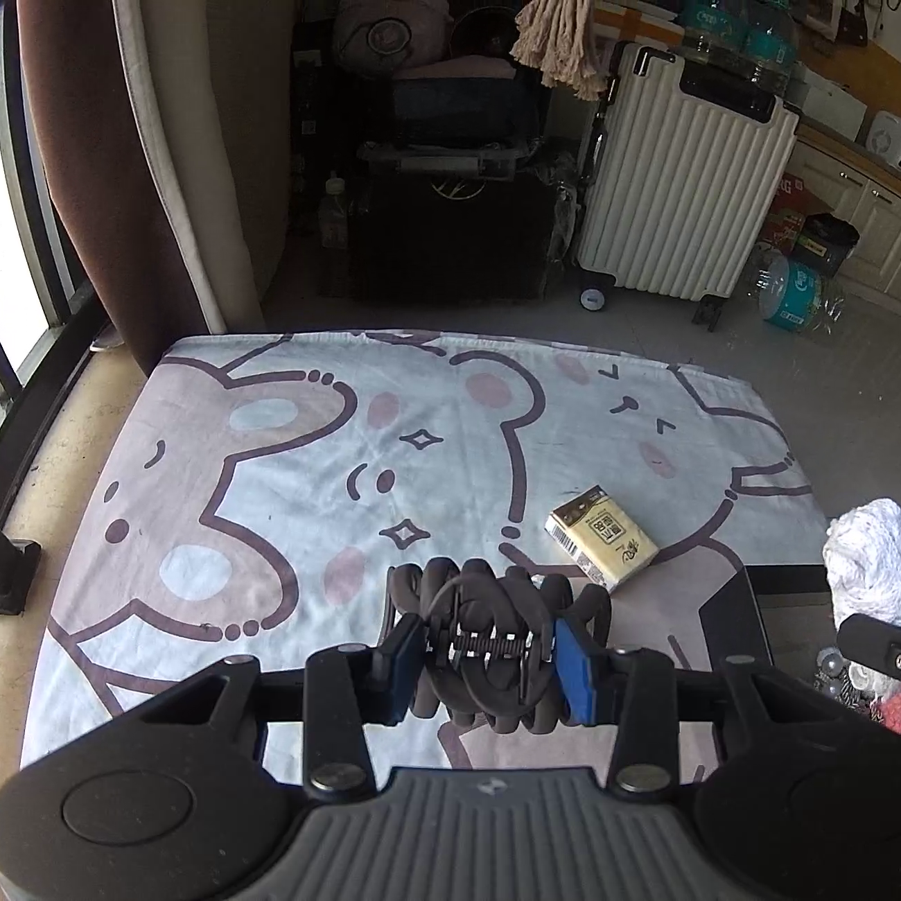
Operator: Camera-relative depth: does the dark cabinet at pixel 450,229 move closer or farther to get to the yellow tissue pack?
Robot: closer
Operator: Which way, left or right, should the cream ribbed suitcase at pixel 683,207 be dragged across the image to reach the dark cabinet at pixel 450,229?
Robot: left
Operator: What horizontal direction, left or right, takes the dark cabinet at pixel 450,229 to the yellow tissue pack in this picture?
Robot: right
